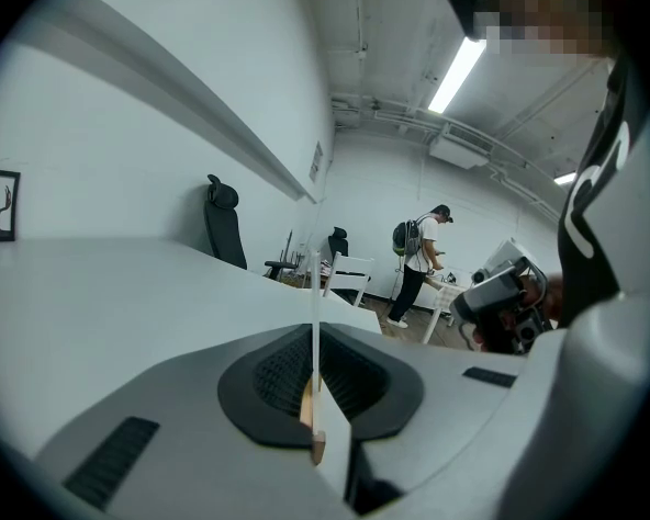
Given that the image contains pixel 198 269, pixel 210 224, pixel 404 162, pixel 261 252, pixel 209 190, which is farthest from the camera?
pixel 404 162

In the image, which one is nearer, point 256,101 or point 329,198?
point 256,101

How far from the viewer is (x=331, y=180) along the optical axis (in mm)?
2591

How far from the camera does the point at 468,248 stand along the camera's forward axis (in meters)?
2.449

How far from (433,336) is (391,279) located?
1079mm

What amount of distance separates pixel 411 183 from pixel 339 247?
161.5 cm

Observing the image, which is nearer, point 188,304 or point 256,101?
point 188,304

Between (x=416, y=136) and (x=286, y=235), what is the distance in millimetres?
2755

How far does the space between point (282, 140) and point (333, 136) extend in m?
1.759

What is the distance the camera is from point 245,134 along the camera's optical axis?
31.42 inches

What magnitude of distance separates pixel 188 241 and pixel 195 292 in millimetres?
633

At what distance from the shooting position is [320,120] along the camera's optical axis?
1.661m

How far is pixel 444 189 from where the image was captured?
238.5cm

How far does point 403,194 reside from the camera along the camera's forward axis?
2.490 m

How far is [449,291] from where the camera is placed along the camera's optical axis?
1461 mm

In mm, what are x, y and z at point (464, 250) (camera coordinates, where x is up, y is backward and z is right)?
(127, -2462, 2457)

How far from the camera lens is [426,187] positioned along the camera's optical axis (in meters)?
2.422

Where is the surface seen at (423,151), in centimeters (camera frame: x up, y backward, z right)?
(184.0, -233.4, 173.7)

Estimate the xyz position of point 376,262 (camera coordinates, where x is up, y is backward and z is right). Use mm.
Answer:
(-49, -2671, 834)

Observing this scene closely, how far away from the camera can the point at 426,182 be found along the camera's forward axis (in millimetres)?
2411

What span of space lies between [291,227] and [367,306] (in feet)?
5.177

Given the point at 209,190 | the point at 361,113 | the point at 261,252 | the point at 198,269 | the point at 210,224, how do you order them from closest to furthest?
the point at 198,269 → the point at 210,224 → the point at 209,190 → the point at 261,252 → the point at 361,113

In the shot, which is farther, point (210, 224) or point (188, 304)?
point (210, 224)
